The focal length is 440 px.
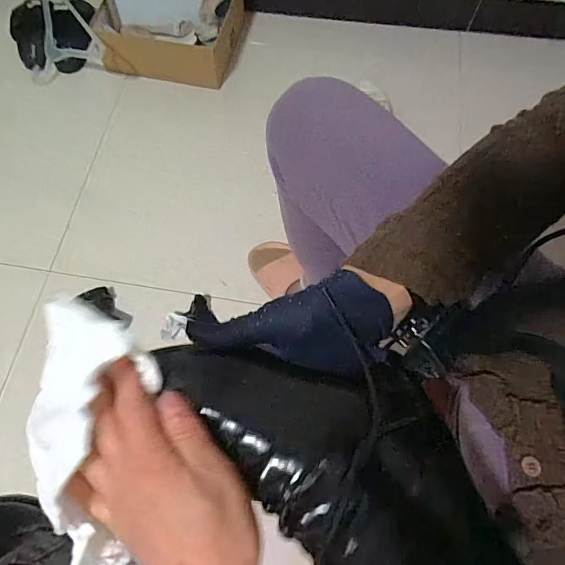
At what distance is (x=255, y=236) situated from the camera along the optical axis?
0.932m

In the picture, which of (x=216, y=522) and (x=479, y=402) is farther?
(x=479, y=402)

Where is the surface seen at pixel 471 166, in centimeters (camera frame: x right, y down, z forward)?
(14.8, -9.2, 34.7)

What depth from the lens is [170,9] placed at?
1.055m

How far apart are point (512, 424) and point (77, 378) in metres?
0.299

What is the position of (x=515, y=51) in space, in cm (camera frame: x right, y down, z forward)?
(60.5, -60.4, 114.2)

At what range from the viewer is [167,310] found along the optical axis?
86.5 cm

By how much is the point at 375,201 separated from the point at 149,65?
2.760 feet

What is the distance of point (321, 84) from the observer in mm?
453

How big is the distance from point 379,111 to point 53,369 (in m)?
0.382

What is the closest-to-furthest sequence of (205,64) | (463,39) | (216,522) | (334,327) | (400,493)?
1. (216,522)
2. (400,493)
3. (334,327)
4. (205,64)
5. (463,39)

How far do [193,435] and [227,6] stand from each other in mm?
1150

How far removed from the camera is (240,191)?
979 mm

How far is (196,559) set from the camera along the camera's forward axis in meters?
0.229

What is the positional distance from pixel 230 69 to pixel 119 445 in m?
1.011

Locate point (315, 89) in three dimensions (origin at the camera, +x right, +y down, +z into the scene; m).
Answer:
(0.034, -0.202, 0.451)

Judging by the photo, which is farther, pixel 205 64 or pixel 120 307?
pixel 205 64

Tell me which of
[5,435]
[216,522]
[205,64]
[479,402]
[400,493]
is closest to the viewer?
[216,522]

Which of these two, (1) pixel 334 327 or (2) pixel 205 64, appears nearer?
(1) pixel 334 327

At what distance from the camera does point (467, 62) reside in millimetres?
1145

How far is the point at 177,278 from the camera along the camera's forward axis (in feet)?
3.010

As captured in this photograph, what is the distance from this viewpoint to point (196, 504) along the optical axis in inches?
9.24

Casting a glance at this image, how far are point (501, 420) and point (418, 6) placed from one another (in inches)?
45.24
